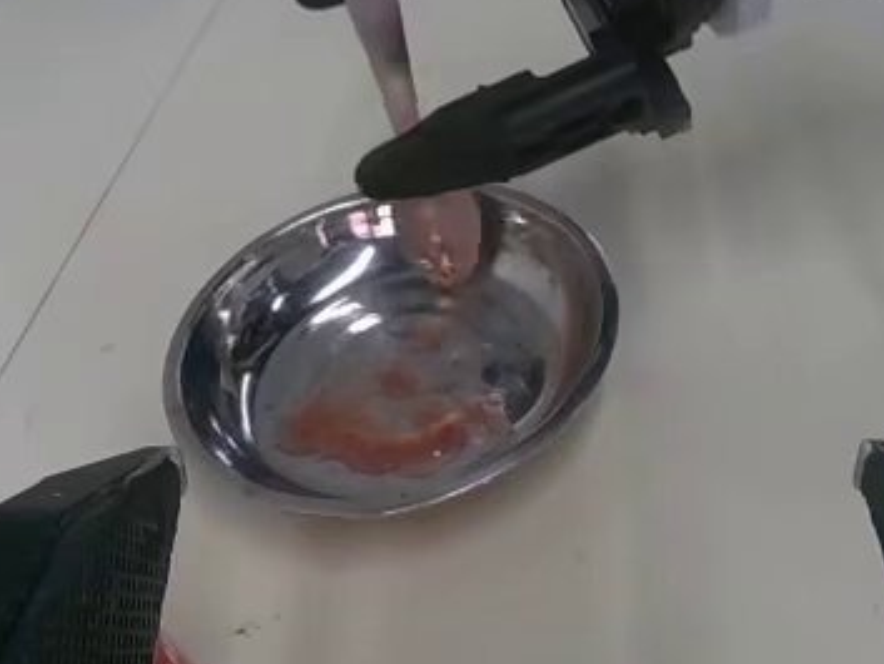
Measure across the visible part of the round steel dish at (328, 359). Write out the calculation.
True size ≈ 13.7 cm
Endpoints: (167, 371), (614, 339)
Apparent size = √((614 − 167)² + (371 − 339)²) = 448 px
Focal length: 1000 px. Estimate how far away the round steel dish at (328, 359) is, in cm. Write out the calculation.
Depth = focal length × true size / apparent size = 1000 × 13.7 / 448 = 30.6 cm
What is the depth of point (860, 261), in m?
0.313
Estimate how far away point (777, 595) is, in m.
0.244
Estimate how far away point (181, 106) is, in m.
0.482
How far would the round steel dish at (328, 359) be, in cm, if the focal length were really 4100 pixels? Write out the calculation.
Depth = focal length × true size / apparent size = 4100 × 13.7 / 448 = 125.4 cm
